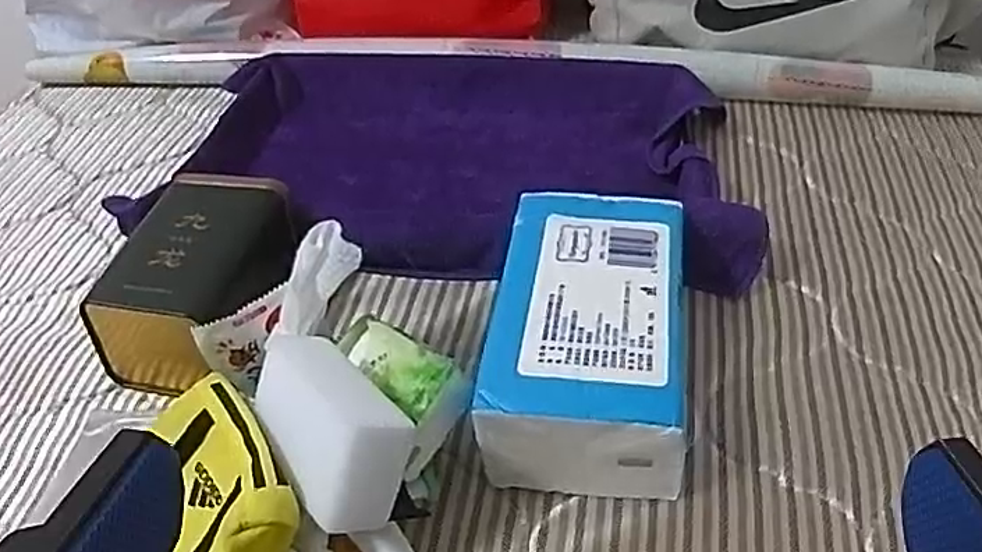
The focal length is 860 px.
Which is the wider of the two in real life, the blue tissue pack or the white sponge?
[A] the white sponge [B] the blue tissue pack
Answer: B
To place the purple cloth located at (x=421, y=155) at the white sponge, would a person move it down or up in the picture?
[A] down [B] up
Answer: A
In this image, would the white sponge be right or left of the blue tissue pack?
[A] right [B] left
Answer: B
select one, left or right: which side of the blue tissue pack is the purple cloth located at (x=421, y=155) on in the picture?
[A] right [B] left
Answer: B
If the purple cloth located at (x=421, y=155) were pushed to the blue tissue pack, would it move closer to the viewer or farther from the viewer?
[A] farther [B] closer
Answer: B
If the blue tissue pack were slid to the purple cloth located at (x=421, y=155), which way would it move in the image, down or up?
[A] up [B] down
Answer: A
